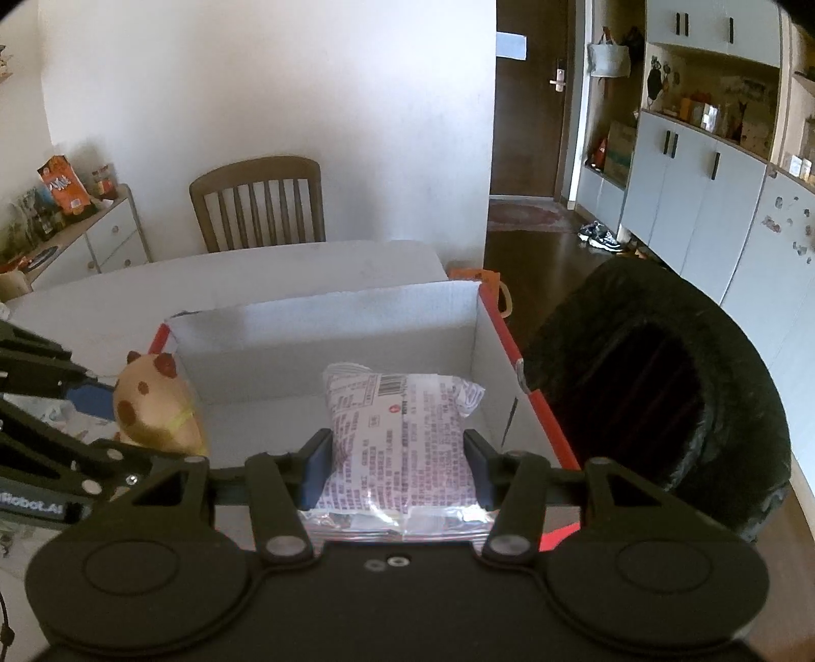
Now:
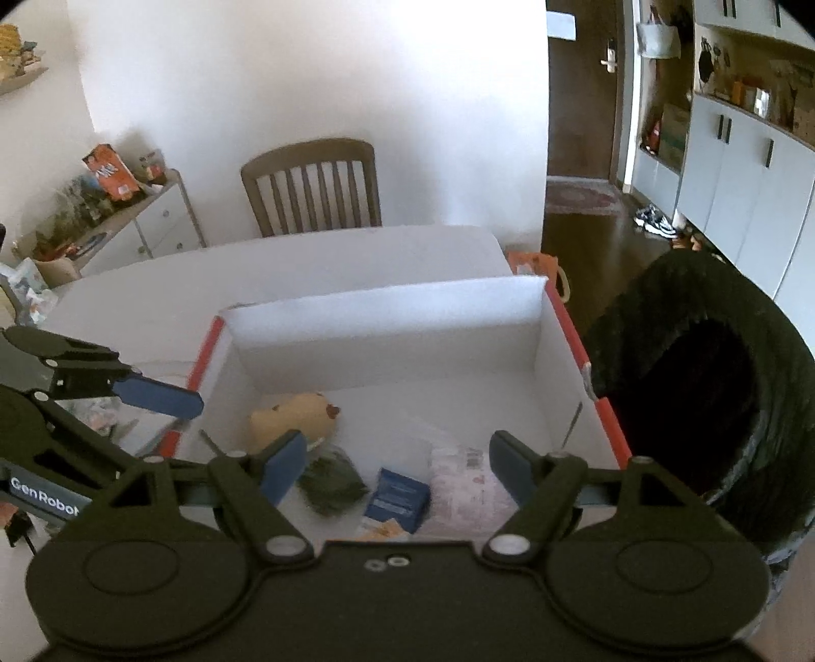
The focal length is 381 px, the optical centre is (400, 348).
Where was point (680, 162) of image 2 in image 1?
[625, 178]
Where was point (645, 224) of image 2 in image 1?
[589, 240]
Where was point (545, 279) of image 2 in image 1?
[479, 283]
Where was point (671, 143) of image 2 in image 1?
[616, 159]
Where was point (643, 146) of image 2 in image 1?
[588, 164]
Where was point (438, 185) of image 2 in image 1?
[382, 203]
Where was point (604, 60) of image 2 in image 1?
[553, 80]
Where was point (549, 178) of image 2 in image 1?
[492, 197]
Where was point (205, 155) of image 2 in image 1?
[156, 170]
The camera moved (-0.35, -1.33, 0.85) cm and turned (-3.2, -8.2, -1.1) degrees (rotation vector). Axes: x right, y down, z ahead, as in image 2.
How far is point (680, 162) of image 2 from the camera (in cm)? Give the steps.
In image 1: (625, 178)
Lens distortion: too large to triangulate
Depth by eye ≈ 164.1 cm
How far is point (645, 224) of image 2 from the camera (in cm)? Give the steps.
In image 1: (589, 240)
Lens distortion: too large to triangulate
Depth by eye ≈ 194.5 cm
